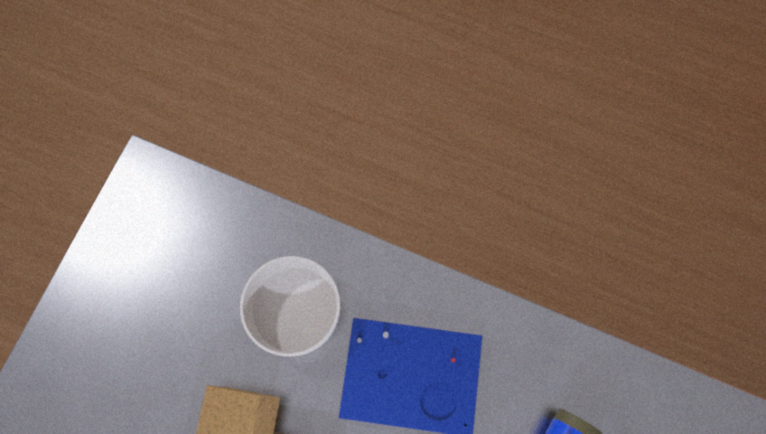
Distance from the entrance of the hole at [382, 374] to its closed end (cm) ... 0.4
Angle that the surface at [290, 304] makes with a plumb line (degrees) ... 90
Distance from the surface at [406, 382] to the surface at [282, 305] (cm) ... 19.8
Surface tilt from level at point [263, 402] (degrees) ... 63
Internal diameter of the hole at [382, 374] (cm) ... 1.2
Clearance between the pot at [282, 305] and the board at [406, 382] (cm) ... 1.9
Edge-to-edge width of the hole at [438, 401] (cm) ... 4.8
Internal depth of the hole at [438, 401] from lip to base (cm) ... 0.4
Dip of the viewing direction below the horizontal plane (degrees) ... 76
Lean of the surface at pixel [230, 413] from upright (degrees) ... 64
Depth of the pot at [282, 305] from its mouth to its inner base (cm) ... 5.2
